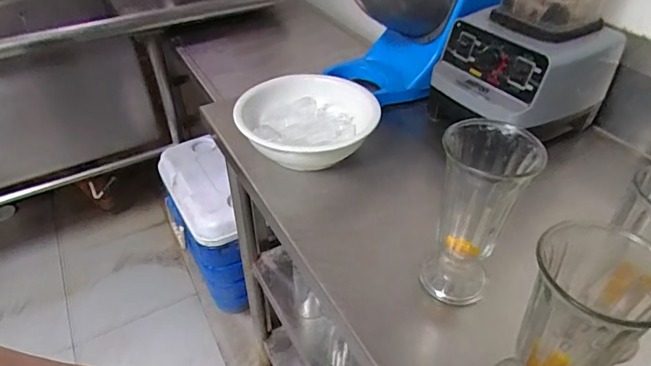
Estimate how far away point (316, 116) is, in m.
0.663
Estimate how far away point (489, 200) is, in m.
0.422
